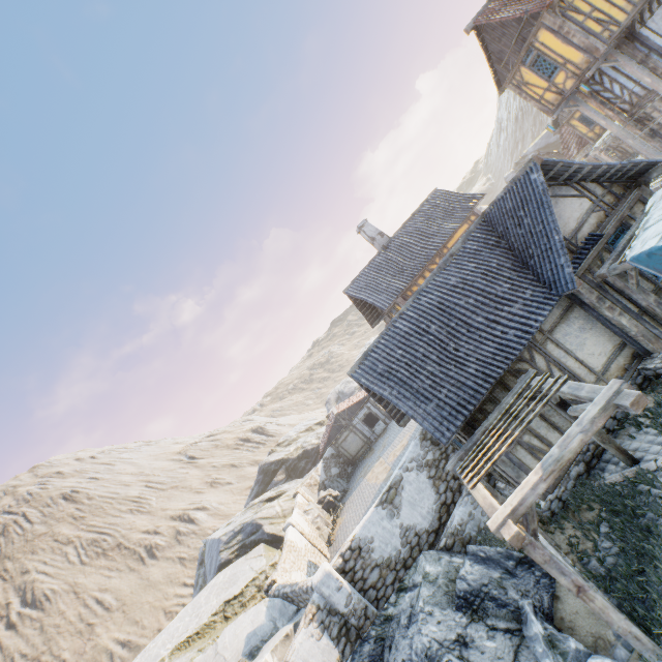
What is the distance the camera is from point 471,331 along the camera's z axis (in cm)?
1002

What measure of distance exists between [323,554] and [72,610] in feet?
150

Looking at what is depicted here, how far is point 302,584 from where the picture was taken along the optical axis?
442 inches

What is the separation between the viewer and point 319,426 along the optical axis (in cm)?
4809

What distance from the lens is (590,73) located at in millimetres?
14648

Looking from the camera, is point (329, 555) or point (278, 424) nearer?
point (329, 555)

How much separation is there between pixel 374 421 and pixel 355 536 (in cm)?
2733

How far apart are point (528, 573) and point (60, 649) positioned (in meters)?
56.9

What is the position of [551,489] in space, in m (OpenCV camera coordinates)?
(5.78, 4.16, 8.66)

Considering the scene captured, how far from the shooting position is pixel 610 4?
13.9 metres

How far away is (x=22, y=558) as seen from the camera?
5300cm

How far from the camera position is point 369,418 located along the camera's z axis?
122 feet

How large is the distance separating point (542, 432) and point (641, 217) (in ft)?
21.4

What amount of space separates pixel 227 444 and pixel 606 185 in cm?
7746

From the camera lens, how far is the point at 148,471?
70062mm

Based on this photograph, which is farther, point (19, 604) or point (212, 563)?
point (19, 604)

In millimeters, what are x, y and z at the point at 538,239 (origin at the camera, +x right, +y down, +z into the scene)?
(6065, -2677, 9680)

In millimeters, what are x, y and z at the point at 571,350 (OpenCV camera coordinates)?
(6829, 543, 9398)

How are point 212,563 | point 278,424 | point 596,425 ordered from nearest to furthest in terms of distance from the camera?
point 596,425 → point 212,563 → point 278,424

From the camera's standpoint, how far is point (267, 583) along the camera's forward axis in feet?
45.9

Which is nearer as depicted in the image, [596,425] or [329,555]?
[596,425]

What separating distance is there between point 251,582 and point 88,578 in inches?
1817

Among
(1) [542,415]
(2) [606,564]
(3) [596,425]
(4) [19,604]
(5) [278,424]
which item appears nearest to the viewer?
(3) [596,425]
